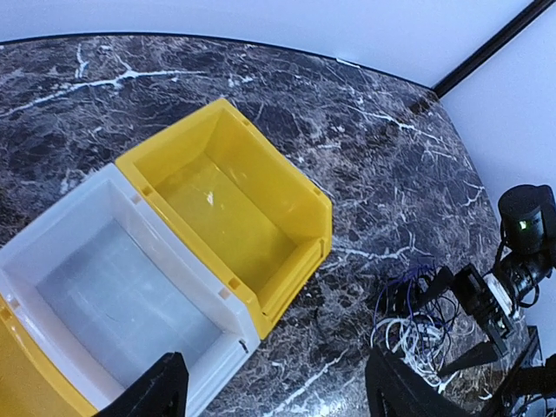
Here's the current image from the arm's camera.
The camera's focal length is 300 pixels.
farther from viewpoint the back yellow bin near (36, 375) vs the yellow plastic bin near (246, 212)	The yellow plastic bin
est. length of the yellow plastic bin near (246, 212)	7.1 inches
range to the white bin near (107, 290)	8.9 inches
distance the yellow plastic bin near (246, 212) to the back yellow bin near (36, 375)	10.1 inches
